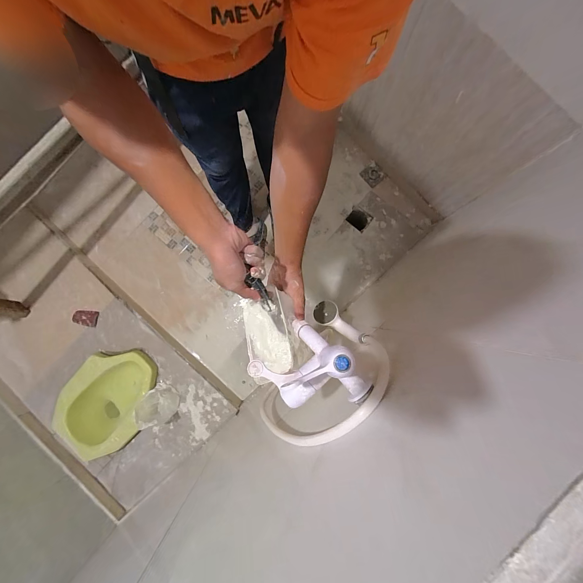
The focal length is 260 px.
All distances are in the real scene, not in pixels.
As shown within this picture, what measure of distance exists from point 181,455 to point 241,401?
31.7 cm

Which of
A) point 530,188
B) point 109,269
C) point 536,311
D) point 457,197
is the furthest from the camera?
point 109,269

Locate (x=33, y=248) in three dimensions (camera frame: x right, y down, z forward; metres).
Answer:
(-1.206, -0.203, 1.213)

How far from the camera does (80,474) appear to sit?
104.9cm

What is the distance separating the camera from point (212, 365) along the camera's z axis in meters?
1.181

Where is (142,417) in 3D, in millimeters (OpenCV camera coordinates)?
(-579, 490, 1010)

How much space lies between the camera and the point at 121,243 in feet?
4.170

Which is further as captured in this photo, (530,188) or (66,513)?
(66,513)

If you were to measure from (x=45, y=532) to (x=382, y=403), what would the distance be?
4.196 feet

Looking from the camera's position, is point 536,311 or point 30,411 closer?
point 536,311

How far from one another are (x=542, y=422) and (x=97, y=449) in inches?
57.15

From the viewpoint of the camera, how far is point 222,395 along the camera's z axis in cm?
110.2

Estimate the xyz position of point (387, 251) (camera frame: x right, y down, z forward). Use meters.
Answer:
(0.457, -0.190, 1.234)

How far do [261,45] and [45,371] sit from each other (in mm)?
1456

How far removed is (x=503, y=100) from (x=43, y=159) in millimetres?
1425

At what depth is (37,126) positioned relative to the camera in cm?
126.5

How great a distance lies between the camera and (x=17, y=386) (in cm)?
110.7

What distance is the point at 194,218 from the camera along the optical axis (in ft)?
1.177

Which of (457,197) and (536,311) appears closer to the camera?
(536,311)

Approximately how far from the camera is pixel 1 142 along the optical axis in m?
1.146

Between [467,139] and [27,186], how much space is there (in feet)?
4.792

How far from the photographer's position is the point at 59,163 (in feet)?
3.013

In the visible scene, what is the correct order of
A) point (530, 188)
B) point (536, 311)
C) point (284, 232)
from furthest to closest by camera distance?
point (530, 188) → point (284, 232) → point (536, 311)
